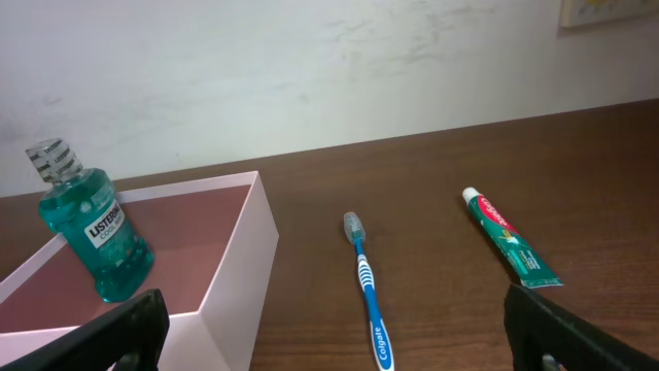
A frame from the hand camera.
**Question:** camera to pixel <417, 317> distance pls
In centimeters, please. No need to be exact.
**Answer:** 28

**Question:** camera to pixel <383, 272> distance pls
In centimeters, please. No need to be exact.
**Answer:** 33

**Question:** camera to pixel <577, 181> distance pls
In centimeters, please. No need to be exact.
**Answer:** 40

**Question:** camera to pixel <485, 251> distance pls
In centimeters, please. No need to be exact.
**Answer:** 33

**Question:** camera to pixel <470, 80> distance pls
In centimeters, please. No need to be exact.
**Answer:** 56

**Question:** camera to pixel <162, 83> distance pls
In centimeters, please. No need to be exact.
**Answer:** 58

